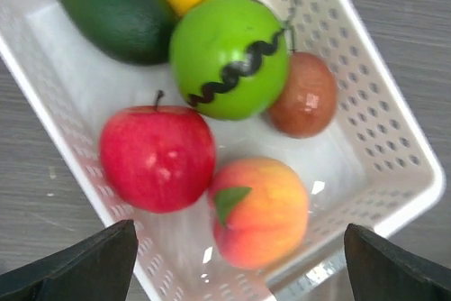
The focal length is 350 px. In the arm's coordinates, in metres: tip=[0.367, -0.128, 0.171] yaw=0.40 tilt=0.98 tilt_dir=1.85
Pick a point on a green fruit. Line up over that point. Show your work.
Green fruit: at (230, 54)
Where the gripper would land: (216, 225)
Gap right in the picture ≈ 0.002 m
Gap up in the picture ≈ 0.105 m
Picture right, in the arm's axes = (cos(yaw), sin(yaw)) = (cos(0.40), sin(0.40)) = (0.921, 0.389)
Picture up, in the arm's axes = (-sin(yaw), cos(yaw)) = (-0.389, 0.921)
Move = gap right · picture right + gap up · picture up = 0.002 · (0.921, 0.389) + 0.105 · (-0.389, 0.921) = (-0.039, 0.097) m
Goal = tip + move = (0.367, -0.128) + (-0.039, 0.097) = (0.328, -0.031) m
Length of the move = √((-0.039)² + 0.097²) = 0.105 m
Already lined up (within 0.02 m)? 0.105 ≥ 0.02, so no
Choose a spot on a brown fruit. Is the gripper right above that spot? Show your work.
Brown fruit: at (302, 113)
Where the gripper would land: (216, 225)
Gap right in the picture ≈ 0.063 m
Gap up in the picture ≈ 0.084 m
Picture right, in the arm's axes = (cos(yaw), sin(yaw)) = (cos(0.40), sin(0.40)) = (0.921, 0.389)
Picture up, in the arm's axes = (-sin(yaw), cos(yaw)) = (-0.389, 0.921)
Move = gap right · picture right + gap up · picture up = 0.063 · (0.921, 0.389) + 0.084 · (-0.389, 0.921) = (0.025, 0.102) m
Goal = tip + move = (0.367, -0.128) + (0.025, 0.102) = (0.392, -0.026) m
Length of the move = √(0.025² + 0.102²) = 0.105 m
Lined up (within 0.02 m)? 0.105 ≥ 0.02, so no
